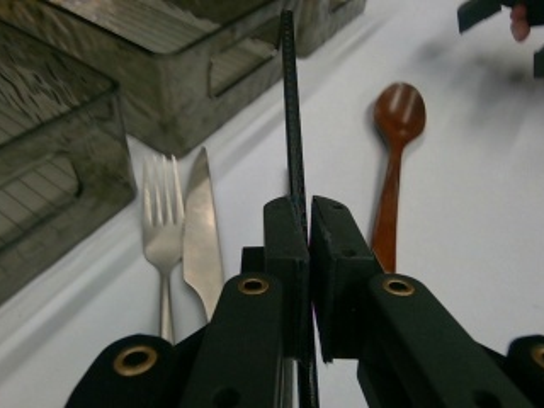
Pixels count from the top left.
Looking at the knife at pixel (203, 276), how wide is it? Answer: about 1.8 cm
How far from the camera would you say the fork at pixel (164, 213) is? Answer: about 22.1 cm
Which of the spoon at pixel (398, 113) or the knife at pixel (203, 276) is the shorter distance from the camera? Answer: the knife
